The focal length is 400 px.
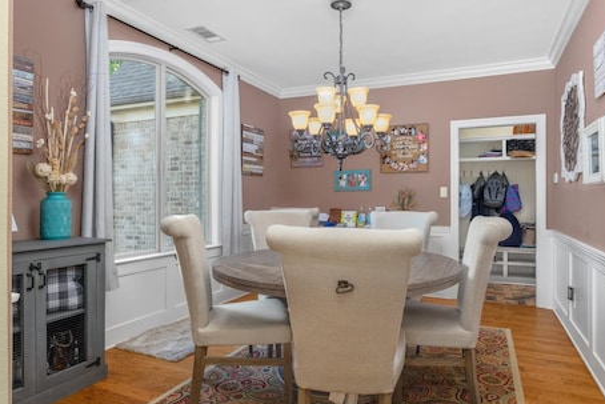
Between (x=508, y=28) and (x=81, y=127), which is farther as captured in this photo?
(x=508, y=28)

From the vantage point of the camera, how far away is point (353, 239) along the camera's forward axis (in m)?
1.41

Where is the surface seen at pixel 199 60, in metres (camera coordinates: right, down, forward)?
(-1.00, -1.39, 4.03)

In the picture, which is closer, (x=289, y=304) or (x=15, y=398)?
(x=289, y=304)

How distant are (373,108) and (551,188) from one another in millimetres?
2385

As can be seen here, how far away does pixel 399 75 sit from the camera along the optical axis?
4.65 meters

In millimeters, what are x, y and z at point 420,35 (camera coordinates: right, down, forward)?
(1046, -1470, 3505)

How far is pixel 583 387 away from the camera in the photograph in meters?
2.30

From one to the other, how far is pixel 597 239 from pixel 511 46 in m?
2.12

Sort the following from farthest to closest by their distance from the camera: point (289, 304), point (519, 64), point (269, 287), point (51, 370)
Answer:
point (519, 64)
point (51, 370)
point (269, 287)
point (289, 304)

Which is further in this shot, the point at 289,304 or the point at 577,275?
the point at 577,275

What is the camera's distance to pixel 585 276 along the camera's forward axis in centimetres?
266

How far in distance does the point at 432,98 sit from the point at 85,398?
4.19 metres

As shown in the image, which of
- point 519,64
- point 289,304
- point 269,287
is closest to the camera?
point 289,304

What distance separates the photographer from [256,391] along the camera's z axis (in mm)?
2388

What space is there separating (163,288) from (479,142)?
4.35 meters

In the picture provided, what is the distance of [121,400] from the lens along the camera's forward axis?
233 cm

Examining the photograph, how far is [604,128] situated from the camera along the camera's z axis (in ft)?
7.32

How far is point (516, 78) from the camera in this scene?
13.6ft

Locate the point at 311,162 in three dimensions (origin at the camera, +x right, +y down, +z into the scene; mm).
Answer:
(124, -518, 5229)

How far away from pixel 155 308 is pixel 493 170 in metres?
4.52

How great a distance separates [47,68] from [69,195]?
0.83m

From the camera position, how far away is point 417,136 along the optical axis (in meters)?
4.63
